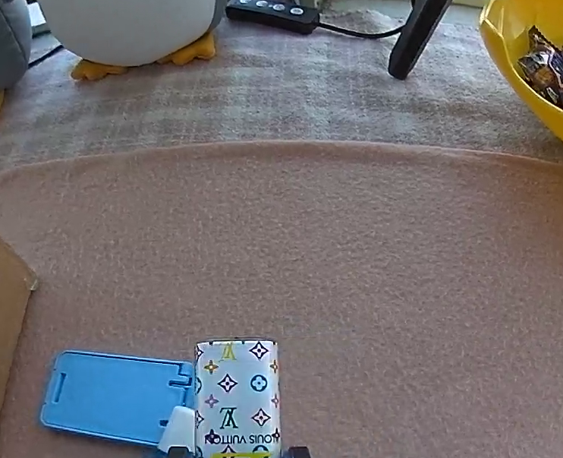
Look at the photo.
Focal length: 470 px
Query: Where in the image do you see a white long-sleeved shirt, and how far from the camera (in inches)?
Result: I don't see a white long-sleeved shirt.
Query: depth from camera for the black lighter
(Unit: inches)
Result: I'd need a view that shows the black lighter, and this one doesn't.
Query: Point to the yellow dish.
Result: (506, 17)
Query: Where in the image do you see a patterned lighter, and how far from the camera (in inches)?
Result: (235, 396), 4.4 inches
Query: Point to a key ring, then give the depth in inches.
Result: I don't see any key ring in this image.
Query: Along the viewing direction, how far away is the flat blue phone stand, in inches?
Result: Approximately 6.7 inches.
